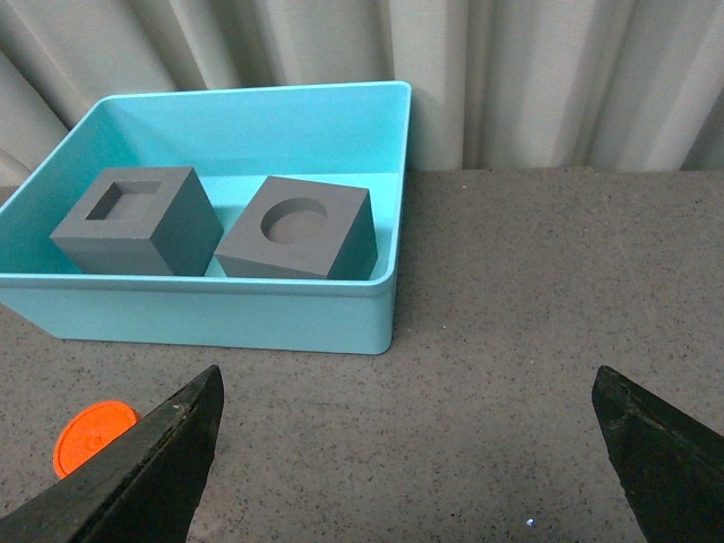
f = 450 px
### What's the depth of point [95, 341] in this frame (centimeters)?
38.5cm

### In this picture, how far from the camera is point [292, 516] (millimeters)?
281mm

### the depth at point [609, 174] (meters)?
0.448m

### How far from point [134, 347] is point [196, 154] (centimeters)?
22.7cm

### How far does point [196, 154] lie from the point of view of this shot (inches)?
19.4in

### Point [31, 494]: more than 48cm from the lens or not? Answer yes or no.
no

